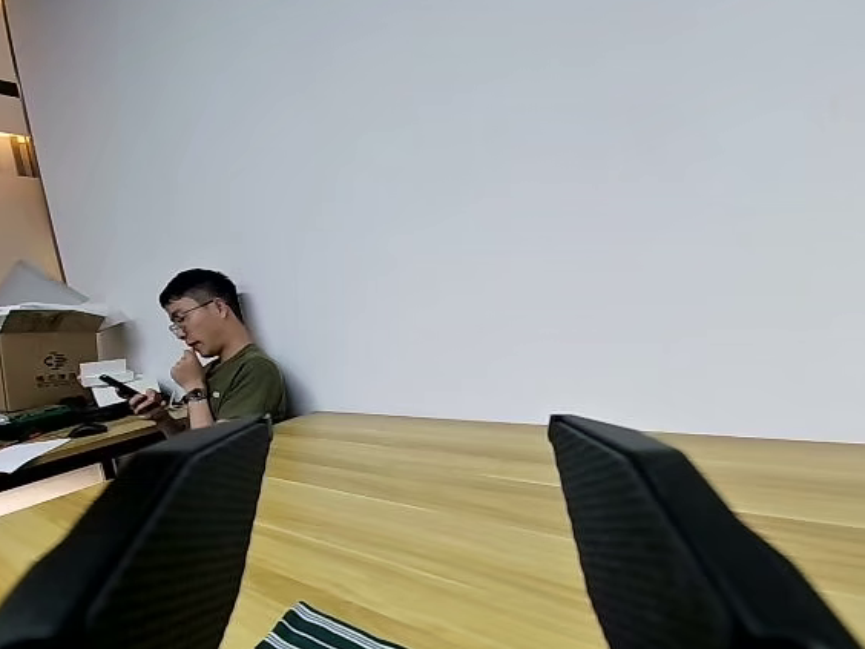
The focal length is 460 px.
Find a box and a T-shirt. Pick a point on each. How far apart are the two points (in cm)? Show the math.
Box: pixel (25, 362), depth ≈ 144.3 cm
T-shirt: pixel (244, 384), depth ≈ 116.5 cm
Gap in the image plane ≈ 78.4 cm
Depth gap = 144.3 - 116.5 = 27.8 cm
Total distance = √(gap in the image plane² + depth gap²) = √(78.4² + 27.8²) = 83.2 cm
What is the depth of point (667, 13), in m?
0.59
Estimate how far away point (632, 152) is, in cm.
66.4
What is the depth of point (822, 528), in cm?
44.2
